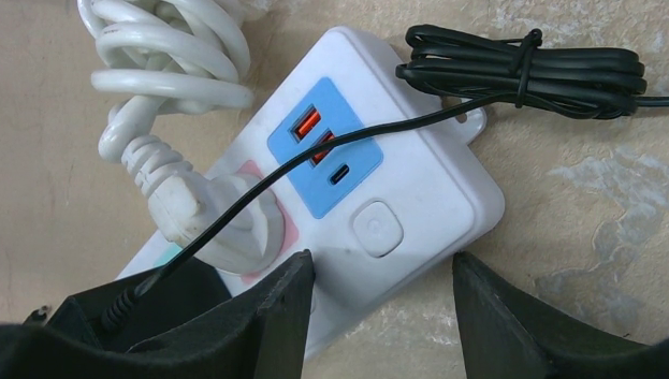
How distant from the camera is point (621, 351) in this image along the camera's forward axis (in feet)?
0.20

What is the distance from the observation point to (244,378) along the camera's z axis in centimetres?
7.8

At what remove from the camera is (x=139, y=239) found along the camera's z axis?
0.26m

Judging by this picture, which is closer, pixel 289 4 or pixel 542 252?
pixel 542 252

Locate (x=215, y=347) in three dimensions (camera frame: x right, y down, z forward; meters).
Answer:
(-0.017, 0.023, 0.072)

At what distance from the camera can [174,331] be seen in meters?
0.09

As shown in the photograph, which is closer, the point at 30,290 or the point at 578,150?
the point at 578,150

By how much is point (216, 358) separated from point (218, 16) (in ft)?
0.42

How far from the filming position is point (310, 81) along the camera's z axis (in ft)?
0.49

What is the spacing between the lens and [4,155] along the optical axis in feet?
1.11

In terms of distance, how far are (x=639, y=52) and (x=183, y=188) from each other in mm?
141

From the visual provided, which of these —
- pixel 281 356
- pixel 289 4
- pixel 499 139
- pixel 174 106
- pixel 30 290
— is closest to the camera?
pixel 281 356

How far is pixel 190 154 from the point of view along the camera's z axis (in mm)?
232

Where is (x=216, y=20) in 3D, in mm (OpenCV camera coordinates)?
(-40, -57, 162)

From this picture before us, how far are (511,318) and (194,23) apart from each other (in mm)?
138

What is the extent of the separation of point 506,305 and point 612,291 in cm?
6.4

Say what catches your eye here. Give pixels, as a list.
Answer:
- bundled white cord (157, 28)
- tied black cable (522, 71)

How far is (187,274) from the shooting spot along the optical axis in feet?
0.57
